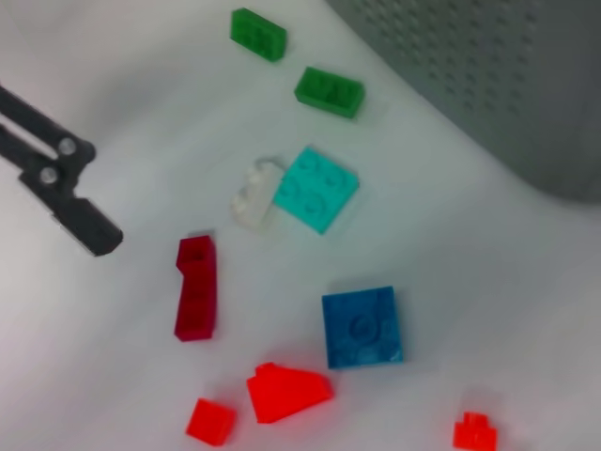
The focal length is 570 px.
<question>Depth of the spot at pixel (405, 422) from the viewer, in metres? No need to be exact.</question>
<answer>Approx. 0.24 m</answer>
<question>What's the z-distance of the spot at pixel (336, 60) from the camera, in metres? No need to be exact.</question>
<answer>Approx. 0.30 m</answer>
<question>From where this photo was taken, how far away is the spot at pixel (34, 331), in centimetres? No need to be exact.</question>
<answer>Approx. 30 cm</answer>
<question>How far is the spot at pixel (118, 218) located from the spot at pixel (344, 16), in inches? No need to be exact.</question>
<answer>Approx. 6 in</answer>
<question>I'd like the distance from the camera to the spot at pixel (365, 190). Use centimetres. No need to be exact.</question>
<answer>Approx. 28 cm</answer>
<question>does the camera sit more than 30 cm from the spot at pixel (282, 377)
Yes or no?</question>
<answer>No</answer>
